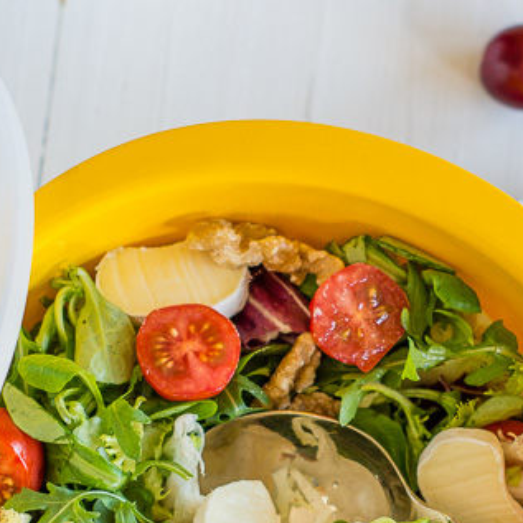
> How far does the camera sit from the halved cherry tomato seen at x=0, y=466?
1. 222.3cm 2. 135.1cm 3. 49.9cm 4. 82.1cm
3.
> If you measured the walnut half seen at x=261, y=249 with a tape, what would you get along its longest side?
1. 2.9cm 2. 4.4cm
2.
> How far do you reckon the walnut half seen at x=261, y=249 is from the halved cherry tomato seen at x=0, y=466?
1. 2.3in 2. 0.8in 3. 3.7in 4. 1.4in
3.
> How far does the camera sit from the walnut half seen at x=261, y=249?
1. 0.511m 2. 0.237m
1.
